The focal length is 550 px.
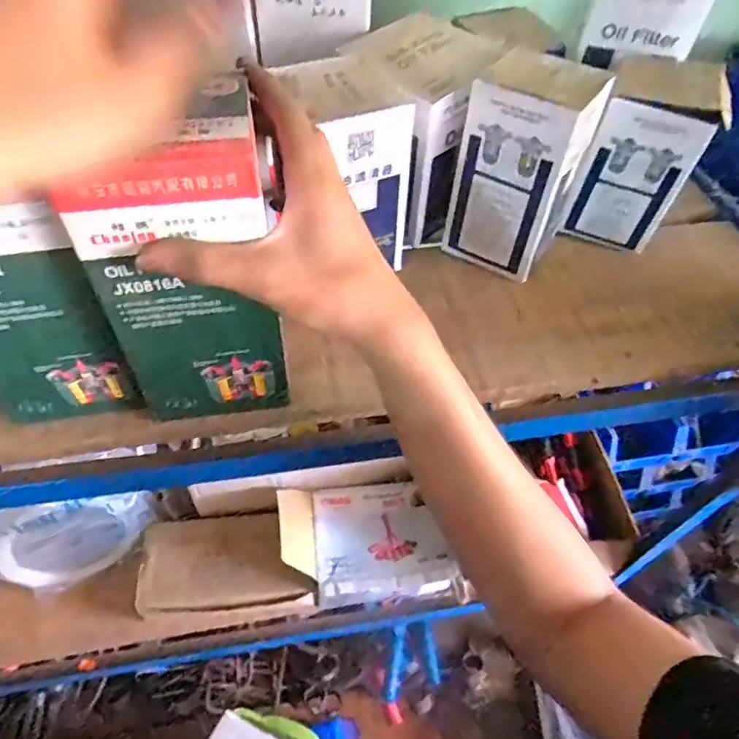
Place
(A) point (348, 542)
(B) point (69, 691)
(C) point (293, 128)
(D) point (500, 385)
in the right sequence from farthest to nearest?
(B) point (69, 691) > (A) point (348, 542) > (D) point (500, 385) > (C) point (293, 128)

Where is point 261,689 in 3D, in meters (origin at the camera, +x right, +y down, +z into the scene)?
(-0.230, 0.683, 1.175)

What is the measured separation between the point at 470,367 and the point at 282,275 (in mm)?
198

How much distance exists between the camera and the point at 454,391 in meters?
0.33

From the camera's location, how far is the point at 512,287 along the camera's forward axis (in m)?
0.50

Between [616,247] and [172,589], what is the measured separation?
73.0 centimetres

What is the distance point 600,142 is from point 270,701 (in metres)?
1.21

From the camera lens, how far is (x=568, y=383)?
44.2 centimetres

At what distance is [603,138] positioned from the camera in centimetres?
47.2

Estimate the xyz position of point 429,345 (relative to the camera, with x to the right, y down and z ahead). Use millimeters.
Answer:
(35, -15, 327)

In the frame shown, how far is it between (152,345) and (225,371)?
1.97 inches

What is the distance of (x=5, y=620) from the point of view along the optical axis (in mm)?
813

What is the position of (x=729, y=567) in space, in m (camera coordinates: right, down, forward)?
(0.907, 0.499, 1.386)

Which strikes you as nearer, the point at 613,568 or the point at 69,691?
the point at 613,568

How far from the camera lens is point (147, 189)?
26.6 cm

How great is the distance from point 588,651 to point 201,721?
1090mm

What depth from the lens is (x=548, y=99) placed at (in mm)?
397

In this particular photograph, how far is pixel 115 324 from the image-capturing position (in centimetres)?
32.5

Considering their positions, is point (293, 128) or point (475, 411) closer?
point (293, 128)

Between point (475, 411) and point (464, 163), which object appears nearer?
point (475, 411)

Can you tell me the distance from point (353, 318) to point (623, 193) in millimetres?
340

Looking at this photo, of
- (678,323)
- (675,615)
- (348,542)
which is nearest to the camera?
(678,323)

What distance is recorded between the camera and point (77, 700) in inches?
47.61
